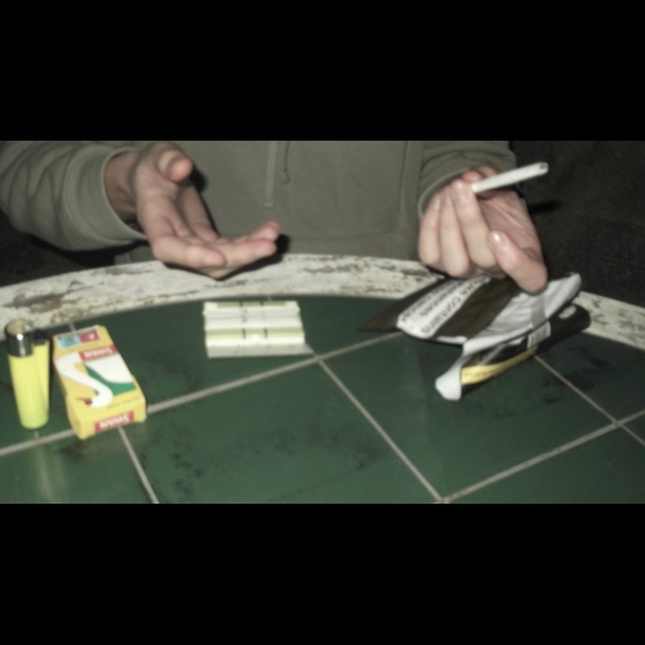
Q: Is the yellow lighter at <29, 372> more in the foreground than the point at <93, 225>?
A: Yes
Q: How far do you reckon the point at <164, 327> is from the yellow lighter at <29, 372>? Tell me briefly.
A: About 12.9cm apart.
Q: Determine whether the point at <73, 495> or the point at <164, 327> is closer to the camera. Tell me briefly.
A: It looks like the point at <73, 495> is nearer.
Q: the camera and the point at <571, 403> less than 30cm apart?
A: No
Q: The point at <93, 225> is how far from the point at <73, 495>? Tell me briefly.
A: ~26.1cm
